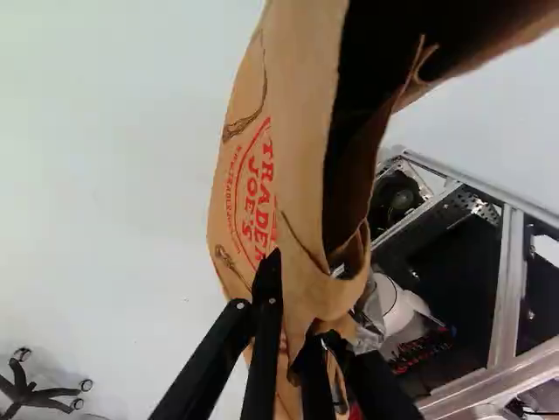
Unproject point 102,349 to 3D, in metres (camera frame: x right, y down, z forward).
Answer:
(-0.972, 0.693, 1.076)

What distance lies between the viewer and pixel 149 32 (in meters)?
0.496

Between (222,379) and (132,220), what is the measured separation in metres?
0.817

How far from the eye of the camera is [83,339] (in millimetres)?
1035

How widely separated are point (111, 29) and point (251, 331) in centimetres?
76.3

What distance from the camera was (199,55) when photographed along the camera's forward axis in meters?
0.520

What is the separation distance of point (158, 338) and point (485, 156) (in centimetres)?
154.2

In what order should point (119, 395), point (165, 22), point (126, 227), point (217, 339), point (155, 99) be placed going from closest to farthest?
point (217, 339), point (165, 22), point (155, 99), point (126, 227), point (119, 395)

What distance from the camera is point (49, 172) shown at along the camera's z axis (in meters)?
0.649

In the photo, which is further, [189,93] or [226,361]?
[189,93]

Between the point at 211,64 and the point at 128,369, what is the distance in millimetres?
1565

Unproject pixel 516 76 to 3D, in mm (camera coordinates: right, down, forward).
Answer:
(621, -382, 532)

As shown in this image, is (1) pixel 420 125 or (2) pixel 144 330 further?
(2) pixel 144 330

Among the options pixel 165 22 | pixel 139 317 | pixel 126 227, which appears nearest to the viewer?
pixel 165 22

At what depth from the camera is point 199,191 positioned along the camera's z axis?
27.07 inches

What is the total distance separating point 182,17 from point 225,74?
14.8 centimetres

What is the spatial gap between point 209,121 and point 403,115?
550mm

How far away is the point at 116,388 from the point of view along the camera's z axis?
1.246 meters

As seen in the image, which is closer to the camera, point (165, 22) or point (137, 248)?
point (165, 22)

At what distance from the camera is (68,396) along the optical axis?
1305mm

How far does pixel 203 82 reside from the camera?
1.797ft

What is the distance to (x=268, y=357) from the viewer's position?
97 millimetres

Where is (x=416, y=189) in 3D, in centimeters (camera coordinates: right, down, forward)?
(34.1, -7.6, 54.8)
